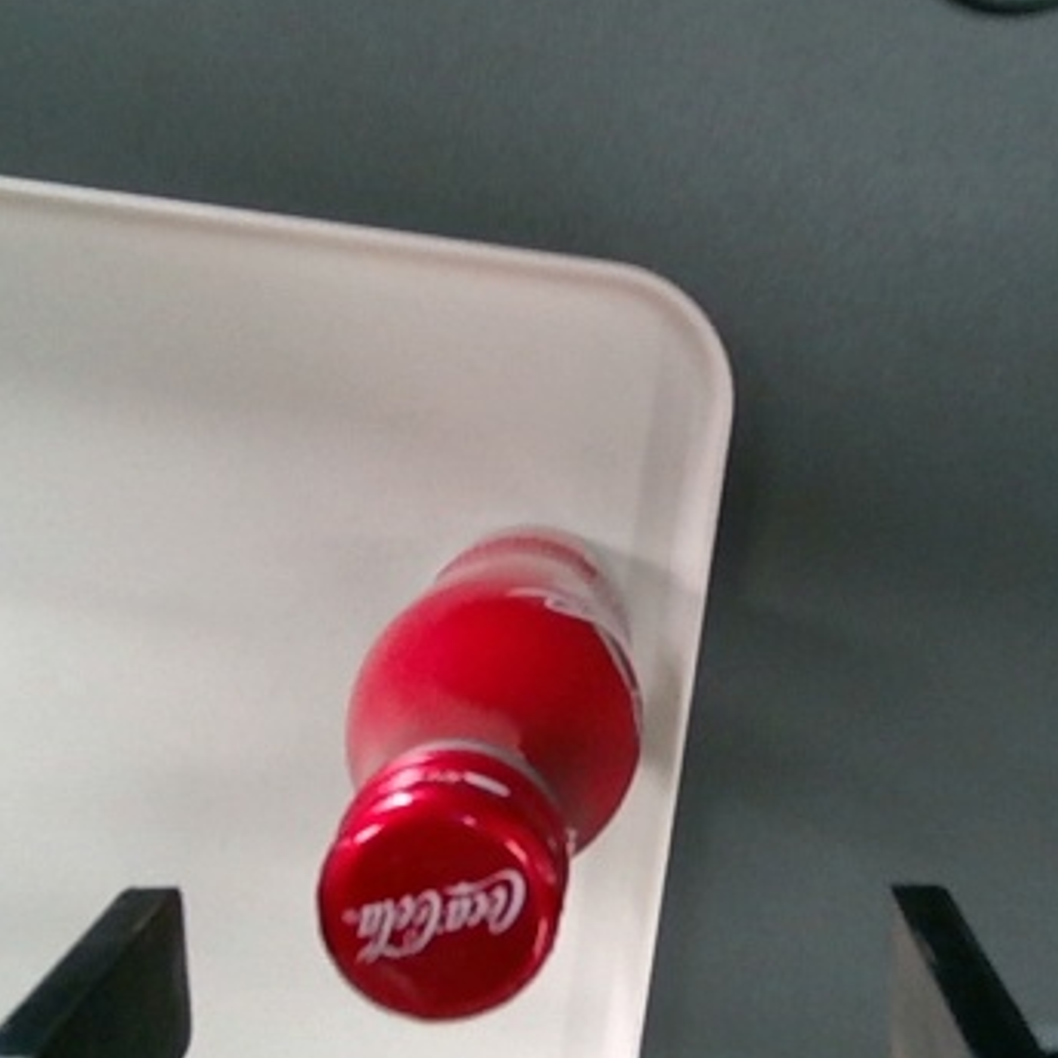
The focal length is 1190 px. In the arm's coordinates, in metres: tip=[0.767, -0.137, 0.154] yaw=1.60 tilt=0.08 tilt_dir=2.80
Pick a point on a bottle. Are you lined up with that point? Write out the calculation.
Bottle: at (456, 773)
Where the gripper would land: (523, 907)
Offset right in the picture: about -0.008 m
Offset up in the picture: about 0.019 m
Picture right, in the arm's axes = (cos(yaw), sin(yaw)) = (cos(1.60), sin(1.60)) = (-0.029, 1.000)
Picture up, in the arm's axes = (-sin(yaw), cos(yaw)) = (-1.000, -0.029)
Move = offset right * picture right + offset up * picture up = -0.008 * (-0.029, 1.000) + 0.019 * (-1.000, -0.029) = (-0.019, -0.009) m
Goal = tip + move = (0.767, -0.137) + (-0.019, -0.009) = (0.748, -0.146) m
Distance to move = sqrt((-0.019)^2 + (-0.009)^2) = 0.021 m
Lined up (within 0.02 m)? 0.021 >= 0.02, so no
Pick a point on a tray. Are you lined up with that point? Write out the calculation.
Tray: at (26, 499)
Where the gripper would land: (523, 907)
Offset right in the picture: about -0.131 m
Offset up in the picture: about 0.048 m
Picture right, in the arm's axes = (cos(yaw), sin(yaw)) = (cos(1.60), sin(1.60)) = (-0.029, 1.000)
Picture up, in the arm's axes = (-sin(yaw), cos(yaw)) = (-1.000, -0.029)
Move = offset right * picture right + offset up * picture up = -0.131 * (-0.029, 1.000) + 0.048 * (-1.000, -0.029) = (-0.044, -0.132) m
Goal = tip + move = (0.767, -0.137) + (-0.044, -0.132) = (0.723, -0.269) m
Distance to move = sqrt((-0.044)^2 + (-0.132)^2) = 0.139 m
Lined up (within 0.02 m)? 0.139 >= 0.02, so no
